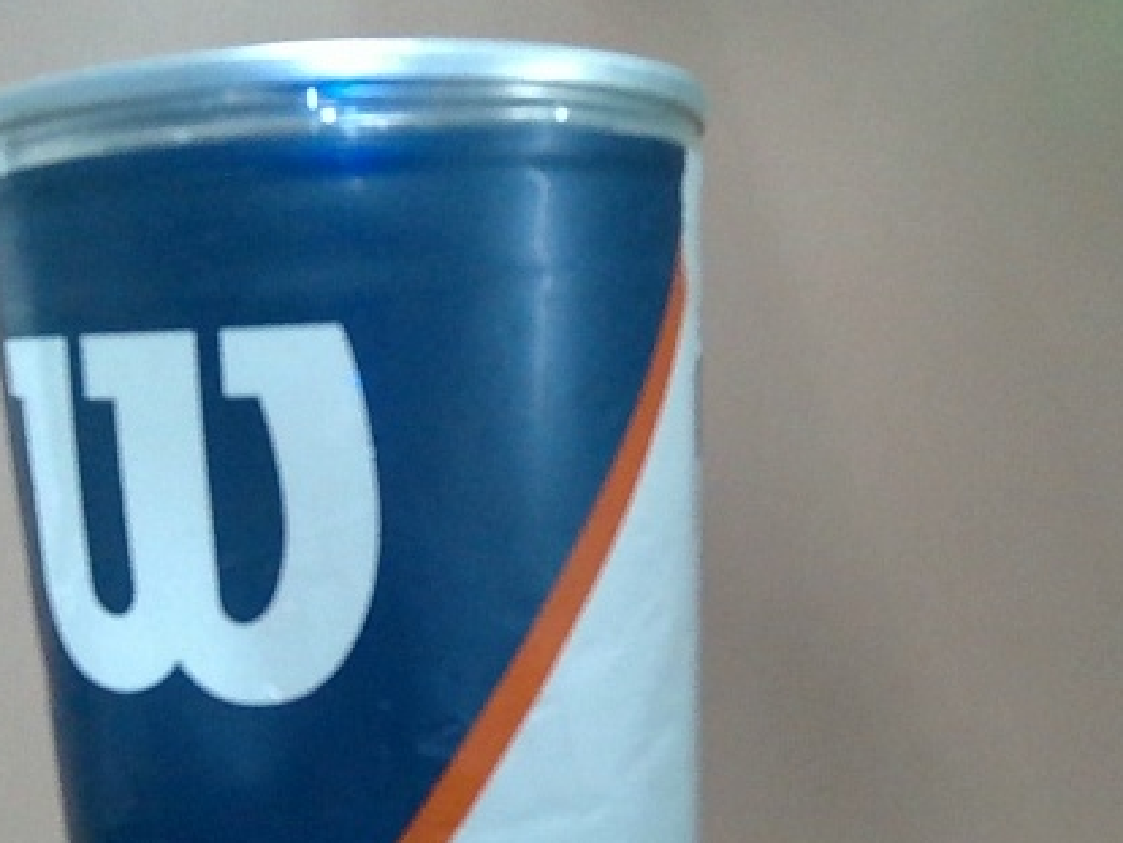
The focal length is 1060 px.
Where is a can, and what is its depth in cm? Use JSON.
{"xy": [343, 304], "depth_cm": 7.8}
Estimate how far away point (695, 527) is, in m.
0.100
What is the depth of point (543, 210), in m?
0.081
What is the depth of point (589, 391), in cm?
8.7
